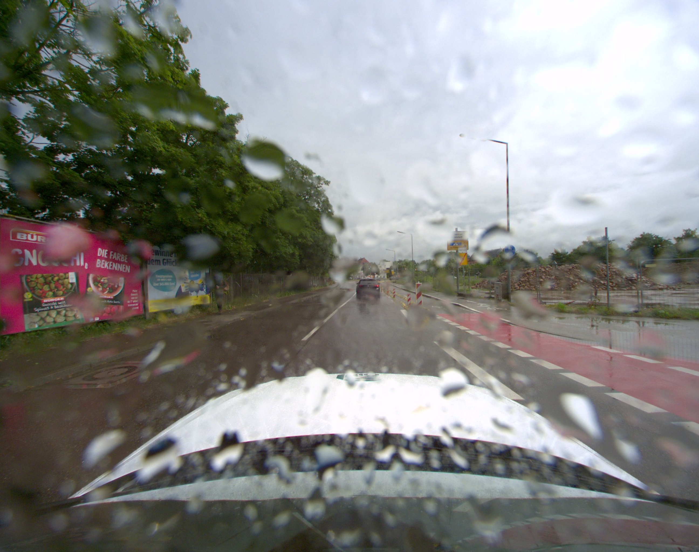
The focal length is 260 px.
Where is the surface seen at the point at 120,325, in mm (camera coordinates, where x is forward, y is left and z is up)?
(8218, 7333, -1589)

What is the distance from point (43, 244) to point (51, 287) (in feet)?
3.52

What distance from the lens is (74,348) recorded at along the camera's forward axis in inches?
246

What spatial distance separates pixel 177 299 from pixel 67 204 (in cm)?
452

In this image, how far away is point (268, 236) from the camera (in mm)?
17458

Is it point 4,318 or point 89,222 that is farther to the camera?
point 89,222

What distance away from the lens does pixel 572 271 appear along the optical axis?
23705 millimetres

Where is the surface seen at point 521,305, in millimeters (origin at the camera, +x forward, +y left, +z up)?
(12411, -7954, -1441)

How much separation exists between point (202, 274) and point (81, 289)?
17.3ft

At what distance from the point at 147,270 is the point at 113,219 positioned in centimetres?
194

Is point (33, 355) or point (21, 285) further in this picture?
point (21, 285)

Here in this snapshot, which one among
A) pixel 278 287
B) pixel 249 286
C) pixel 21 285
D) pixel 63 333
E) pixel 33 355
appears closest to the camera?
pixel 33 355

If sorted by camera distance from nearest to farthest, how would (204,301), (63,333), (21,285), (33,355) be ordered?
(33,355) < (21,285) < (63,333) < (204,301)

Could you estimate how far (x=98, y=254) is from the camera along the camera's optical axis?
7.87 m

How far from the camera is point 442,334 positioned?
11.7m

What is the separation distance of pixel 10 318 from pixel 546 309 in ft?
55.0

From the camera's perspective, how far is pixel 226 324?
9.66 meters

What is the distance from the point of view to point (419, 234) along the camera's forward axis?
20.8 meters

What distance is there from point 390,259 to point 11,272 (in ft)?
219

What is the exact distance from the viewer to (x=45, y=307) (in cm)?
649

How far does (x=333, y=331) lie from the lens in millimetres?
7505

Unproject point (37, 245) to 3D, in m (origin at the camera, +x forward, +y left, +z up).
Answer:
(6.41, 7.77, 0.70)

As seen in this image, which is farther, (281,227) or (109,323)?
(281,227)
